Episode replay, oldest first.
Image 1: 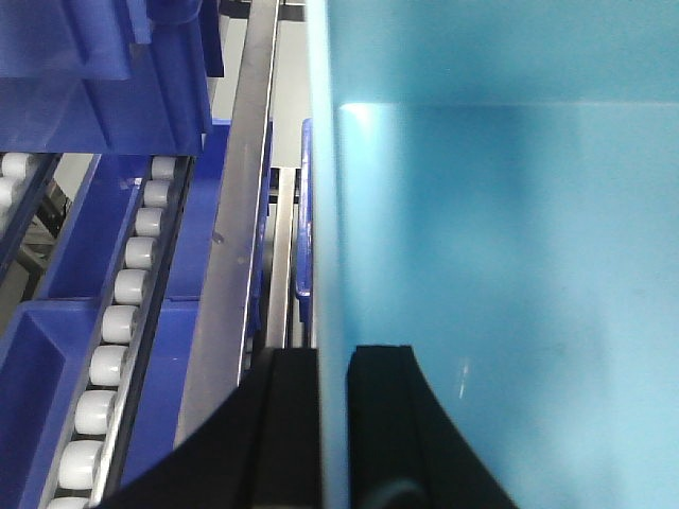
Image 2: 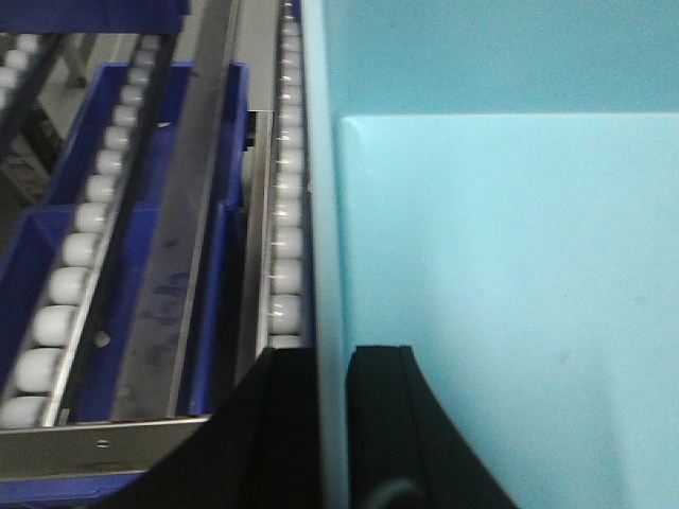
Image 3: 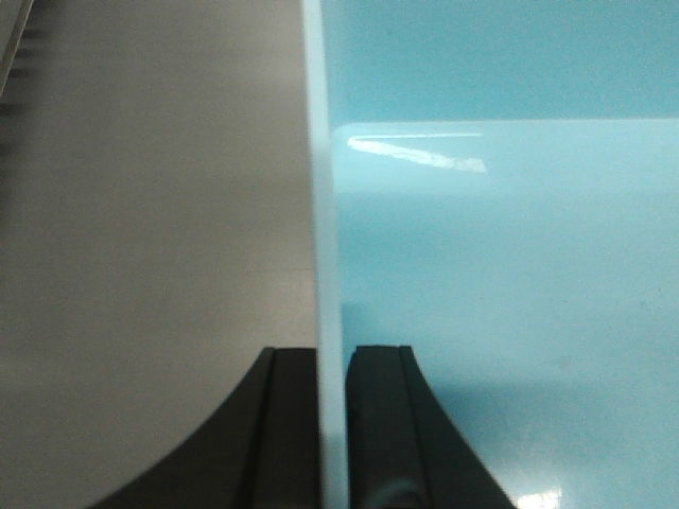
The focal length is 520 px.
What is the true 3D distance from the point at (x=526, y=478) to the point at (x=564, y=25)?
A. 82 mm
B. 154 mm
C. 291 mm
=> B
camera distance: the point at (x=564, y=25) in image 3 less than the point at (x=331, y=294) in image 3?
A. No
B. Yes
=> A
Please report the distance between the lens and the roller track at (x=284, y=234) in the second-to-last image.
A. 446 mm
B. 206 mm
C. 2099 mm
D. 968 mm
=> A
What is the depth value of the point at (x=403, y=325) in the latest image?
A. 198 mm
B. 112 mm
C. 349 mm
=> A
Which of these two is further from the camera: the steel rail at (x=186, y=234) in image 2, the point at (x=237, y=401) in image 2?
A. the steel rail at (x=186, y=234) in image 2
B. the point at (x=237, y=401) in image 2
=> A
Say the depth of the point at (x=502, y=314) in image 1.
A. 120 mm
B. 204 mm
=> B
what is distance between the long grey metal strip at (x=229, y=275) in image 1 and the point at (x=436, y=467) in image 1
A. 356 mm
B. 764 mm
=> A
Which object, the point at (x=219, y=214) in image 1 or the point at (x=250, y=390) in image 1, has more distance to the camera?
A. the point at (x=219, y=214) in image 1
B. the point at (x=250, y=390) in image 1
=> A
